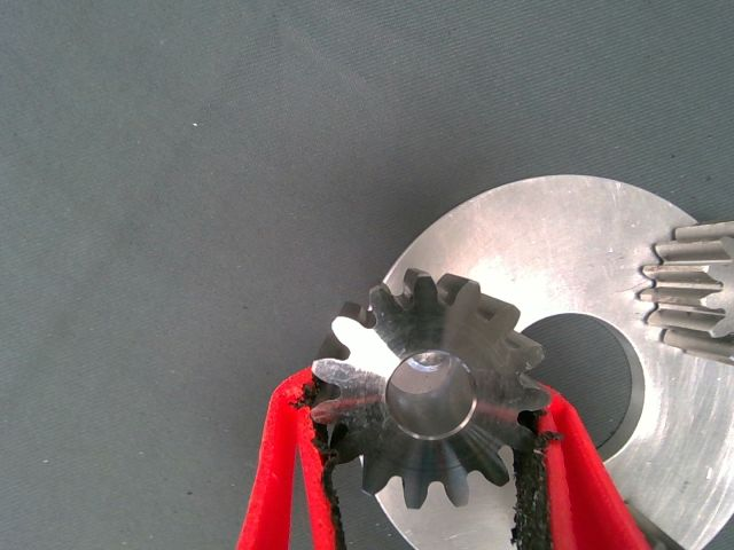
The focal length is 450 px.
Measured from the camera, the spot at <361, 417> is 7.7 centimeters away.
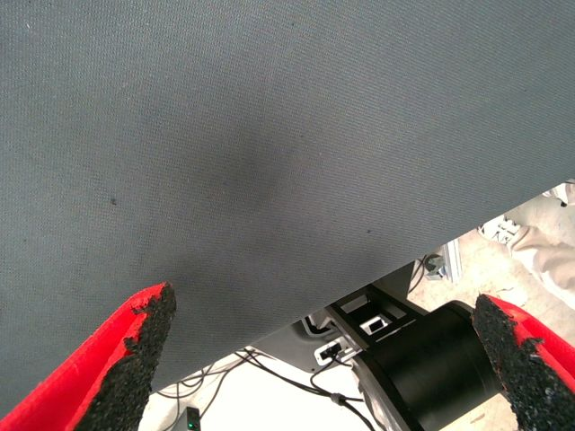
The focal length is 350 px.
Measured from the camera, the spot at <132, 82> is 11.3 centimeters away.
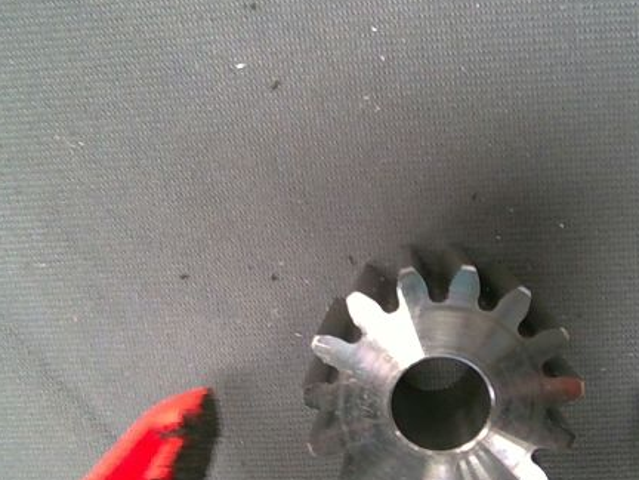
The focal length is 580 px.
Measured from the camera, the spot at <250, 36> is 10.2 centimeters away.
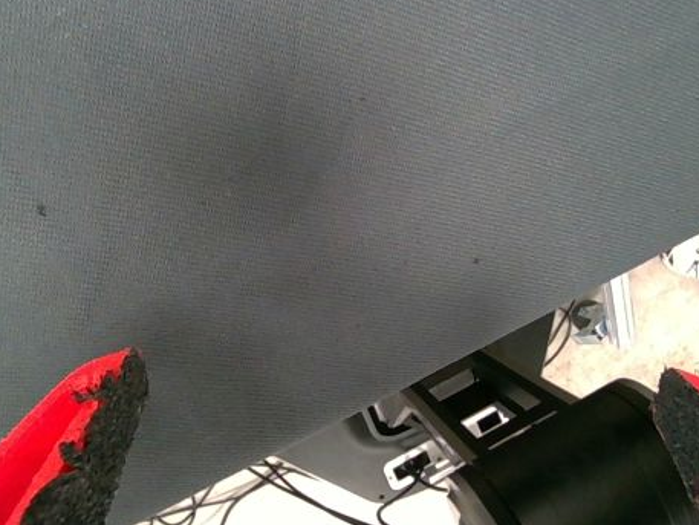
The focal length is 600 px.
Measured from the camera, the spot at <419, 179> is 14.7 centimeters away.
